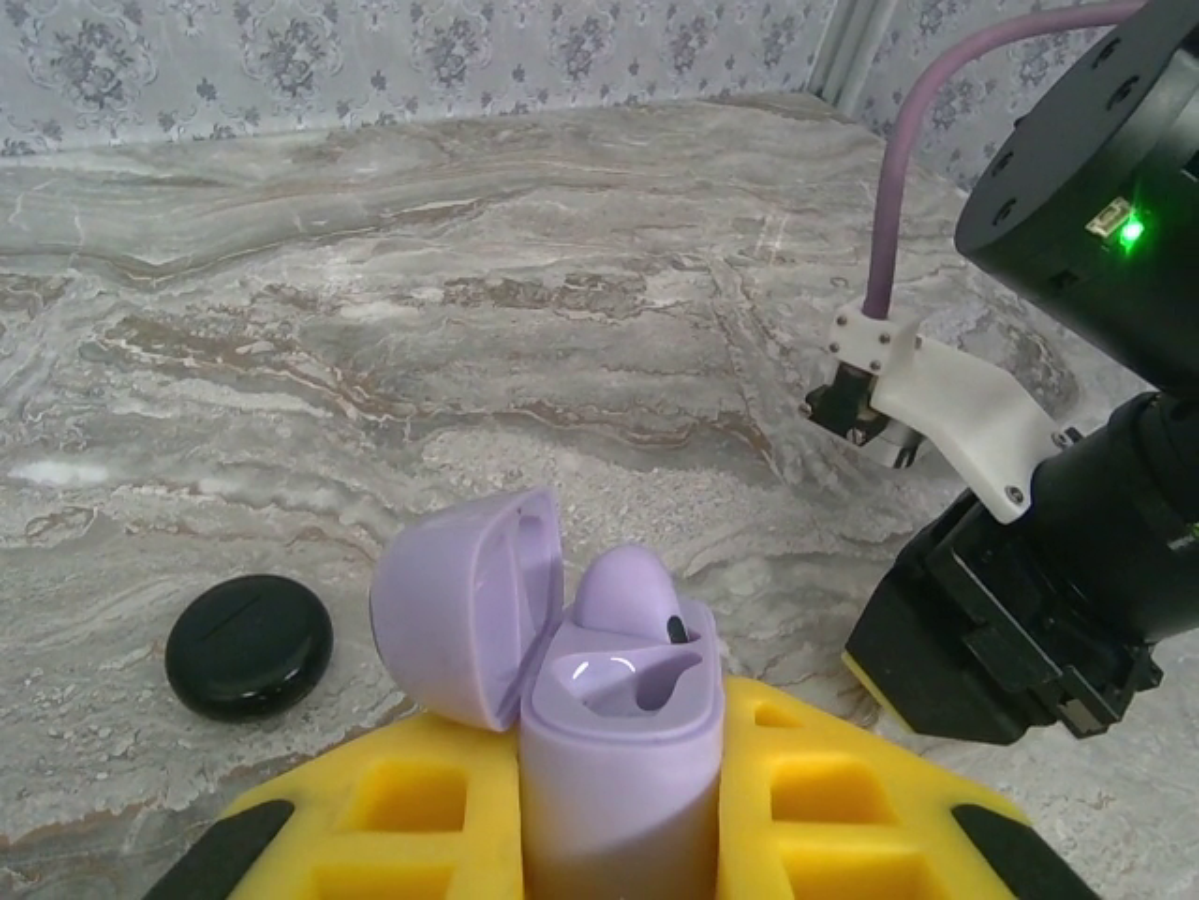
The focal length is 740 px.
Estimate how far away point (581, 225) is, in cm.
47.1
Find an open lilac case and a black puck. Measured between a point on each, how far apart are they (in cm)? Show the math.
Open lilac case: pixel (619, 750), depth ≈ 5.9 cm
Black puck: pixel (248, 647), depth ≈ 22.8 cm
Offset across the image ≈ 11.7 cm
Depth offset = 22.8 - 5.9 = 16.9 cm
Distance = sqrt(offset across the image^2 + depth offset^2) = sqrt(11.7^2 + 16.9^2) = 20.6 cm
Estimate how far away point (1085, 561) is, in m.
0.187
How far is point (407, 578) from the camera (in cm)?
6.4
